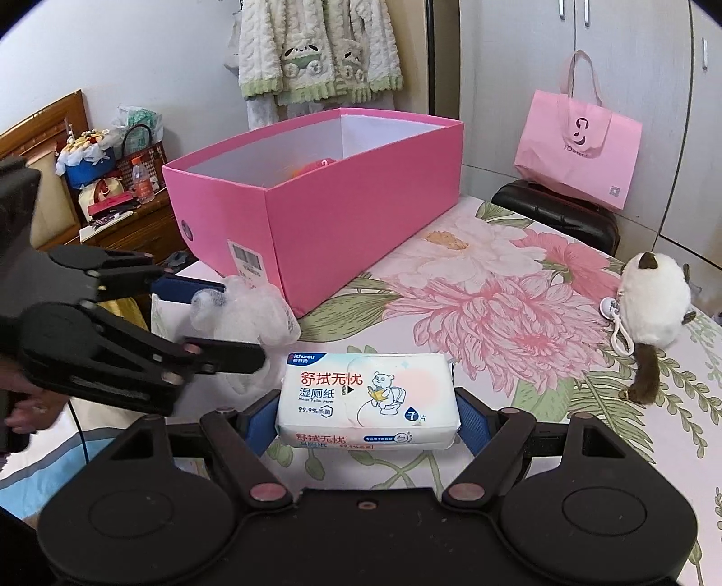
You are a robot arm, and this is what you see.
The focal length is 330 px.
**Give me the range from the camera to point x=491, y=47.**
26.9in

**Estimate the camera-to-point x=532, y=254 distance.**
12.6in

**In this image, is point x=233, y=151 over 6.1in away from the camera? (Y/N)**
Y

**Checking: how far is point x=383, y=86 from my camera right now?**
36.3in

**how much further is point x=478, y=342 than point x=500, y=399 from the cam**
1.4in

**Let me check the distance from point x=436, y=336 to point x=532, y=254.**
6.6in

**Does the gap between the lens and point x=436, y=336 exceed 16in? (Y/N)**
N

